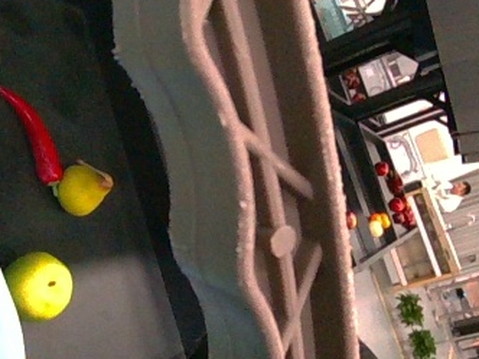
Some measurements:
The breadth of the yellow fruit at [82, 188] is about 6.0 centimetres.
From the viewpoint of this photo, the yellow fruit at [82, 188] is 78.3 centimetres away.
